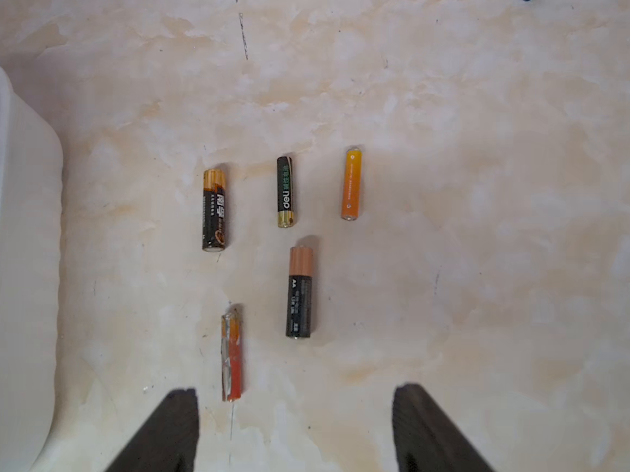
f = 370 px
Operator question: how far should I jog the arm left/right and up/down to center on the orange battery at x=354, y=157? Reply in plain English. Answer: Depth aside, aligning with the orange battery at x=354, y=157 needs a move of 4.0 centimetres right and 1.0 centimetres up.
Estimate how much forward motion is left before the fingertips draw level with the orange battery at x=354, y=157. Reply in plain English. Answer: For the fingertips to be even with the orange battery at x=354, y=157, the arm must advance 16.5 centimetres.
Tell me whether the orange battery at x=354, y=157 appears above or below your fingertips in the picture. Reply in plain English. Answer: In the picture, the orange battery at x=354, y=157 is above the fingertips.
